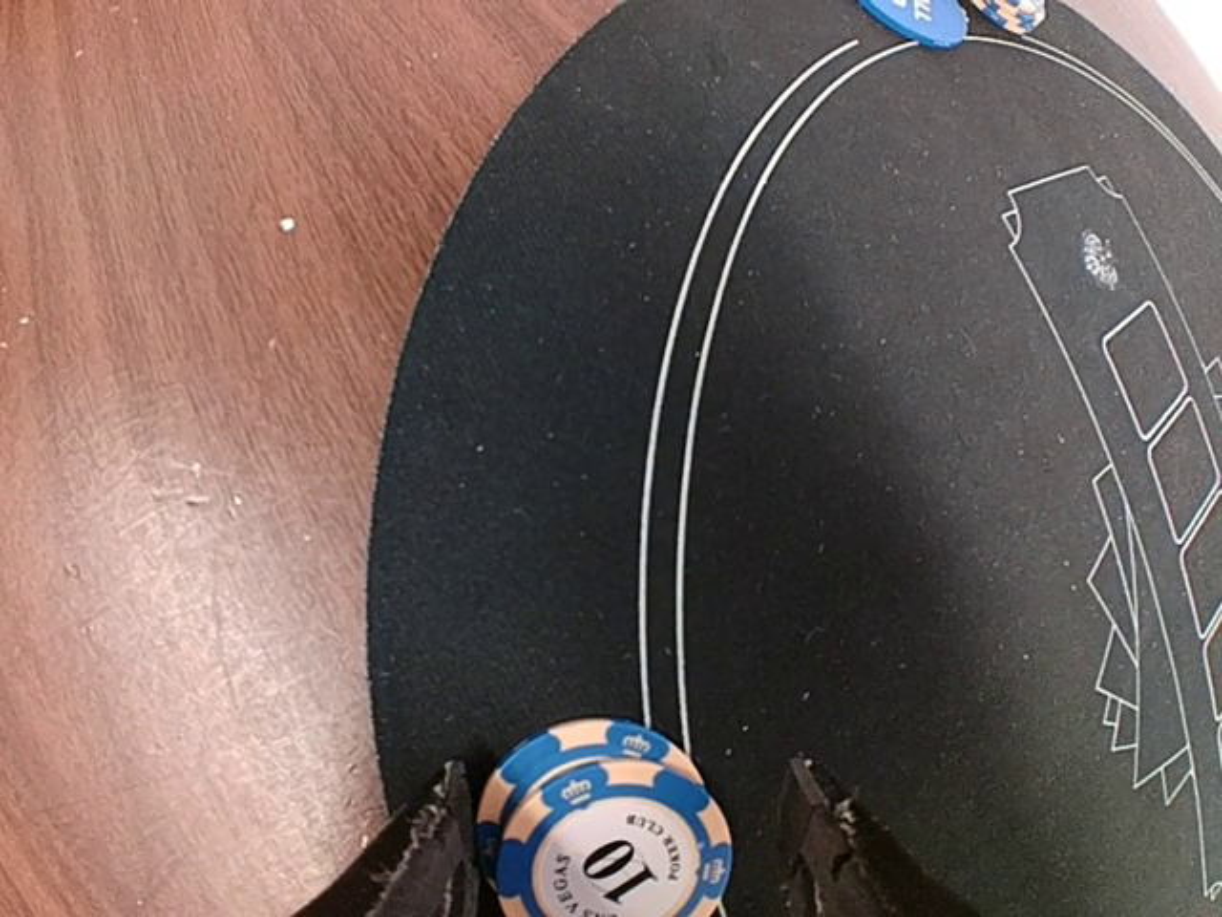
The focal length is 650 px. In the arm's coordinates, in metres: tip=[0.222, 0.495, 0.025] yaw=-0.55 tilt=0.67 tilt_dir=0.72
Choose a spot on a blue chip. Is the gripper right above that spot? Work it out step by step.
Blue chip: pixel (617, 839)
Where the gripper would land: (630, 800)
Gap right in the picture ≈ -0.004 m
Gap up in the picture ≈ -0.003 m
Picture right, in the arm's axes = (cos(yaw), sin(yaw)) = (cos(-0.55), sin(-0.55)) = (0.853, -0.523)
Picture up, in the arm's axes = (-sin(yaw), cos(yaw)) = (0.523, 0.853)
Move = gap right · picture right + gap up · picture up = -0.004 · (0.853, -0.523) + (-0.003) · (0.523, 0.853) = (-0.005, 0.000) m
Target = tip + move = (0.222, 0.495) + (-0.005, 0.000) = (0.217, 0.495) m
Distance to move = √((-0.005)² + 0.000²) = 0.005 m
Lined up (within 0.02 m)? 0.005 < 0.02, so yes
